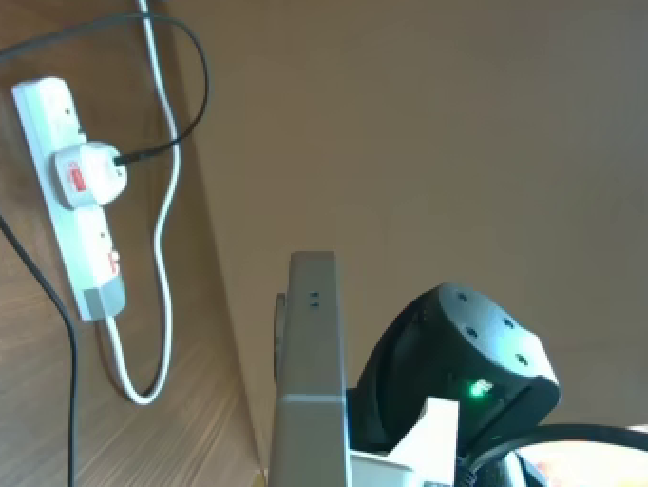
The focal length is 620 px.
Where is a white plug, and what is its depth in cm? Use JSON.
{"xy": [92, 177], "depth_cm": 48.2}
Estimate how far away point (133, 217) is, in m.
0.667
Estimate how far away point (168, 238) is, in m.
0.756
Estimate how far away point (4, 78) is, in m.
0.473
